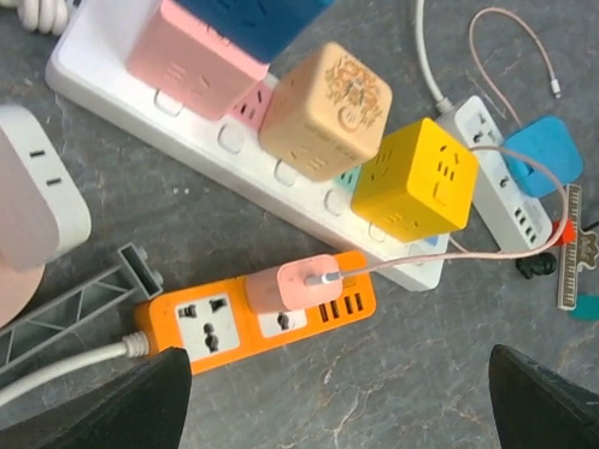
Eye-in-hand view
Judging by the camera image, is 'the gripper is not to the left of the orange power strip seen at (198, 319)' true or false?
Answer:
true
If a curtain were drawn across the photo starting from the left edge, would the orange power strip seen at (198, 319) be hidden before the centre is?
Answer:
yes
